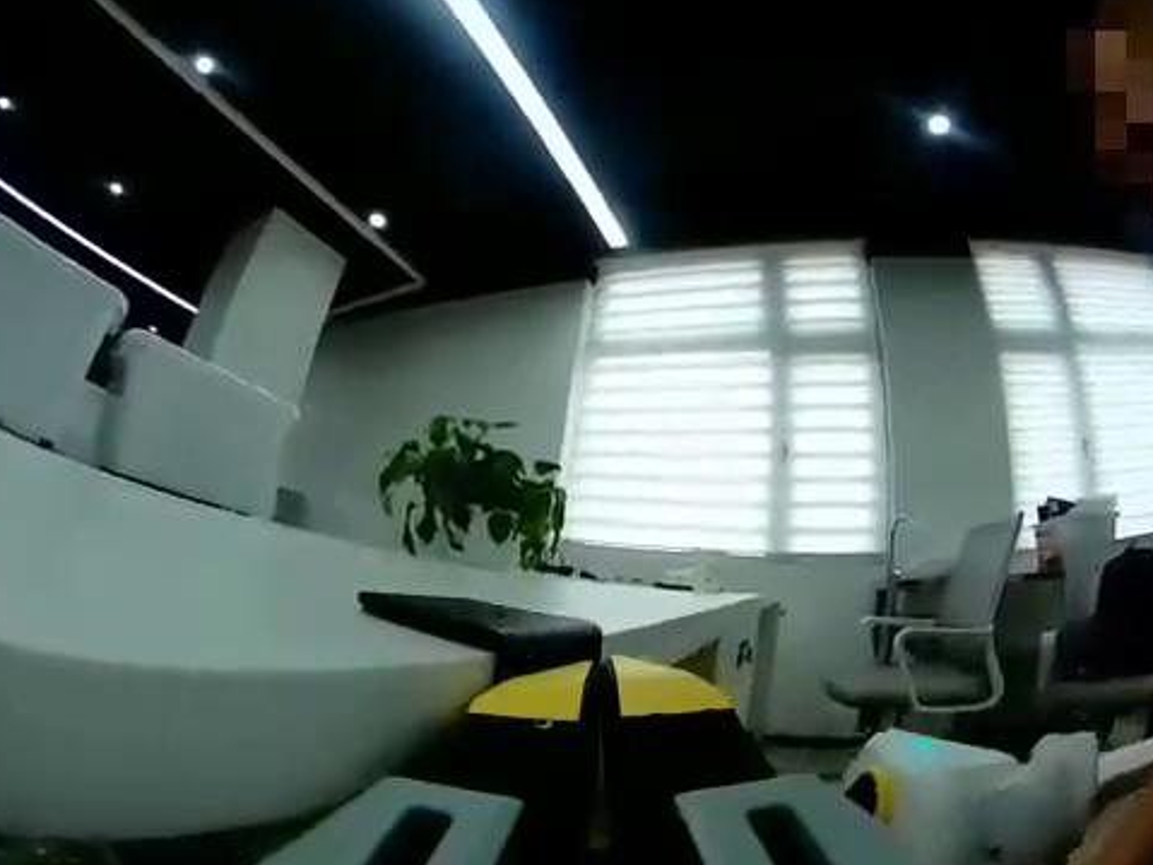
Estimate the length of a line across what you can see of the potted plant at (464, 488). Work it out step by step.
True size ≈ 41.5 cm
Endpoints: (378, 477), (564, 502)
Size in pixels = √((564 - 378)² + (502 - 477)²) = 188 px
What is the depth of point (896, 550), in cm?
189.3
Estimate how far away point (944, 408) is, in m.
2.109
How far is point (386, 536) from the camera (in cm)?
299.4
